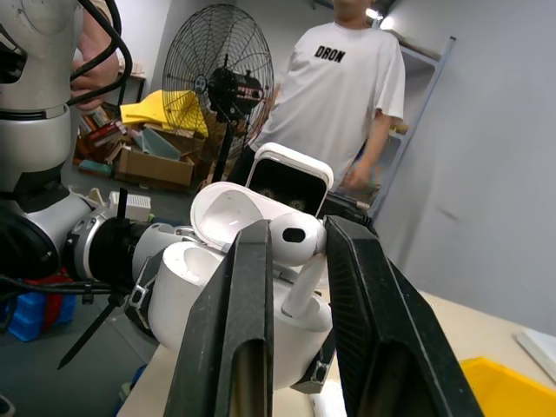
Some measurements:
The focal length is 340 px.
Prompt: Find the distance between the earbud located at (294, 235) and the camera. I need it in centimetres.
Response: 9.9 centimetres.

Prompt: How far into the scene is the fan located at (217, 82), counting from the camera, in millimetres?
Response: 1177 millimetres.

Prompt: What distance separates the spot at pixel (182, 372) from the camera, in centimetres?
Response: 5.9 centimetres.

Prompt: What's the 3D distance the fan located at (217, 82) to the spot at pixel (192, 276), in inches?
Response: 45.8 inches.

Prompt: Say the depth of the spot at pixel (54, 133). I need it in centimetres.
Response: 25.2 centimetres.

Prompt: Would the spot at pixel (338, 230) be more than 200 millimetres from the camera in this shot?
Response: No.

